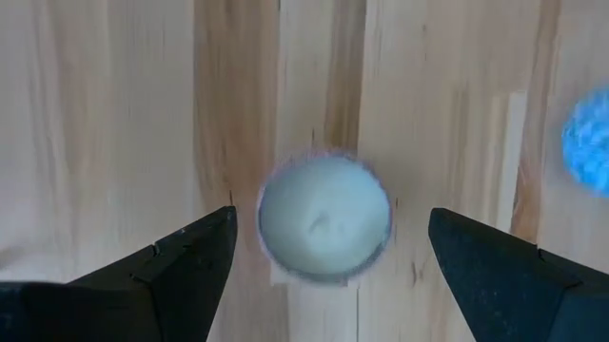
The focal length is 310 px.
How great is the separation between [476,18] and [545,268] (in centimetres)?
14.3

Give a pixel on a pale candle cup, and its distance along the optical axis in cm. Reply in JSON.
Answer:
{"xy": [324, 218], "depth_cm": 14.1}

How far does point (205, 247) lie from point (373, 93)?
0.121m

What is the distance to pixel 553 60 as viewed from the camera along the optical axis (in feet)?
0.526

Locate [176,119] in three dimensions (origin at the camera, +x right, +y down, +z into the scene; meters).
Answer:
(-0.070, -0.030, 0.166)

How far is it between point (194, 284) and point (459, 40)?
0.167 meters

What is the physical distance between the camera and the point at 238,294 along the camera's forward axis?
178 mm

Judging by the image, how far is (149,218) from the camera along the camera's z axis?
173 mm

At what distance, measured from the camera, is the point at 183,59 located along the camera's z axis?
162 millimetres

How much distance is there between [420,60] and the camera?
6.34 inches

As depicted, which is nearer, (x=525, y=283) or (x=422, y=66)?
(x=525, y=283)

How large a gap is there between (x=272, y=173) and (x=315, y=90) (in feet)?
0.164

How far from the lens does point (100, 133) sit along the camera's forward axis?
6.58 inches

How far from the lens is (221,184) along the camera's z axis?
170 mm

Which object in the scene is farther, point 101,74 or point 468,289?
point 101,74

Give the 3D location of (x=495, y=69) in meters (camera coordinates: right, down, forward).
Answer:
(0.100, -0.055, 0.161)

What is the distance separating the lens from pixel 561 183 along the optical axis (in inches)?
6.62
